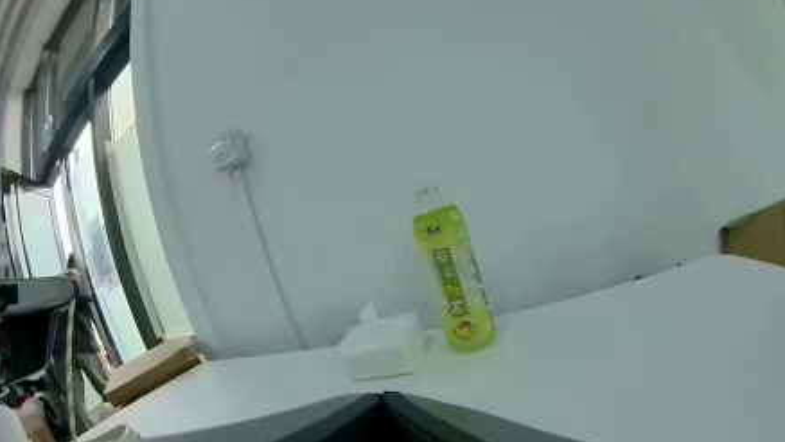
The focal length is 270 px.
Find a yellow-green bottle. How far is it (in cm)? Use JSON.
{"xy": [448, 275], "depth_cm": 31.0}
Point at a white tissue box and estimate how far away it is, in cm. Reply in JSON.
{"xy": [381, 344], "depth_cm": 32.9}
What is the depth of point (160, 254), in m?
1.193
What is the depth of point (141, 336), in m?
1.292
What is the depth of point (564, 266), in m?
0.483
